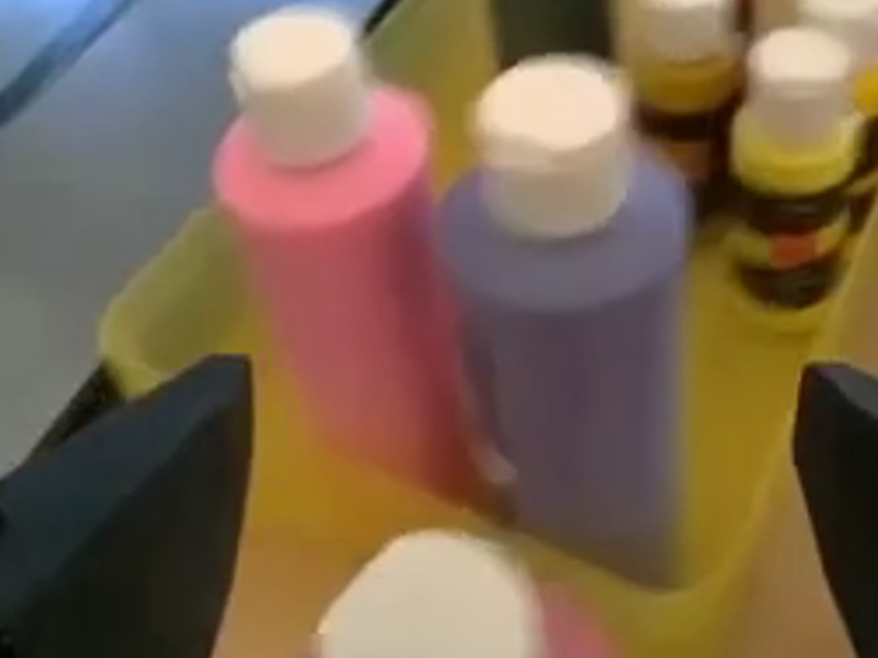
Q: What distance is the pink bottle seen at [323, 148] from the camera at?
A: 23.7 cm
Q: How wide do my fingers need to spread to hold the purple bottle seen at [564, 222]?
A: 4.4 cm
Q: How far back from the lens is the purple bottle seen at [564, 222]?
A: 20.9 cm
